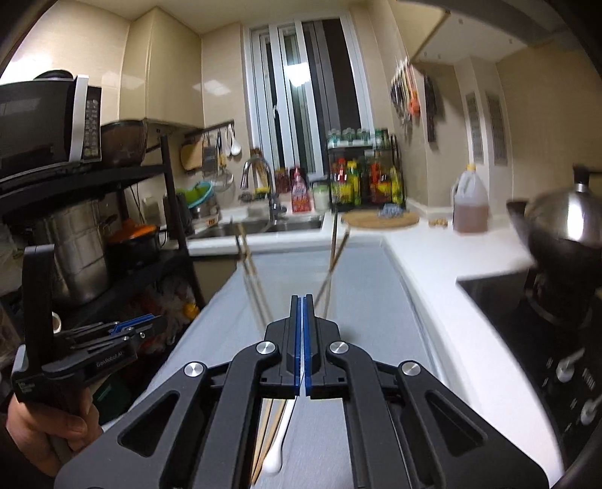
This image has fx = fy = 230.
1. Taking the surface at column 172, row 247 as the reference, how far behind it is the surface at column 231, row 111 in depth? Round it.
12 in
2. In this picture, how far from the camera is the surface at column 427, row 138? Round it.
29 in
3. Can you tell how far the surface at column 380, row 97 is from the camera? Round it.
43 in
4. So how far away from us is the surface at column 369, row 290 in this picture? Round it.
21 in
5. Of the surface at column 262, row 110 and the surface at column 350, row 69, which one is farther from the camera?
the surface at column 262, row 110
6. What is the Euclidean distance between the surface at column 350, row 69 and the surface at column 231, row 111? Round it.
32 in
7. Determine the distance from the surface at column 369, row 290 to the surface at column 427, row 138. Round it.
26 in
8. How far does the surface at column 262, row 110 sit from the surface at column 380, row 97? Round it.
30 in
